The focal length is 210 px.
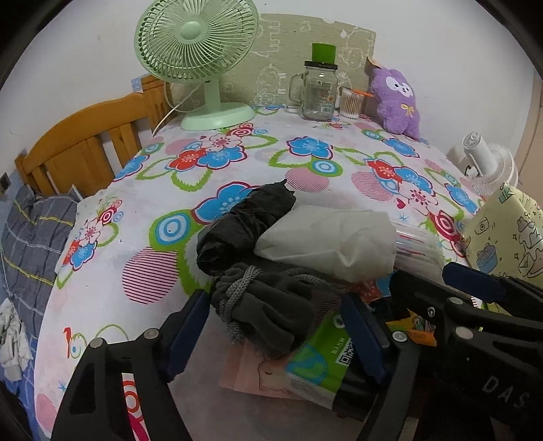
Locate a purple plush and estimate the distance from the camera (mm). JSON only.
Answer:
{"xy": [397, 99], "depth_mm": 364}

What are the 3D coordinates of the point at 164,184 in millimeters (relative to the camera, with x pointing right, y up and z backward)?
(-140, 68, -236)

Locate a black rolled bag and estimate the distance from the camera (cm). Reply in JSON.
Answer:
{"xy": [244, 224], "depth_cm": 13.9}

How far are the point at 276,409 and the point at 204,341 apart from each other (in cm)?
6.5

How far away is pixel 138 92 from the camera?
37.6 cm

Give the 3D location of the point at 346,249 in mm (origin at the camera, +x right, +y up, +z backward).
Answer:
(42, -7, -117)

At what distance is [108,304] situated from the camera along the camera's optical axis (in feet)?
0.42

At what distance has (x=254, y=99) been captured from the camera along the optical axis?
476 mm

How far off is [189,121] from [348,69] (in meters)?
0.44

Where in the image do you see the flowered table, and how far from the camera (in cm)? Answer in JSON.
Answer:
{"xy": [237, 162], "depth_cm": 26.7}

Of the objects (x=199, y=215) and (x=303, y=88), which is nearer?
(x=199, y=215)

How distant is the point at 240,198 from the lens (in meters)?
0.22

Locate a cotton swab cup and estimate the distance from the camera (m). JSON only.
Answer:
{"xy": [351, 101], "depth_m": 0.418}

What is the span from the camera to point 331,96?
1.179 ft

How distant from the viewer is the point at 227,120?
1.204 feet

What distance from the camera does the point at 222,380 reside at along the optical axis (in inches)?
3.90

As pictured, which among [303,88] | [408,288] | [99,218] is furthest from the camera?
[303,88]

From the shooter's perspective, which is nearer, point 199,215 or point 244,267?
point 244,267

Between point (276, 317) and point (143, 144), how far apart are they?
2.212 feet

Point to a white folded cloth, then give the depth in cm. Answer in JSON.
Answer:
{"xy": [332, 237], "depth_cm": 12.4}

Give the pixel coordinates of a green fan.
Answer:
(197, 61)

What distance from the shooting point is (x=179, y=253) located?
167 millimetres

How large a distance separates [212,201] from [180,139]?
22.0 centimetres
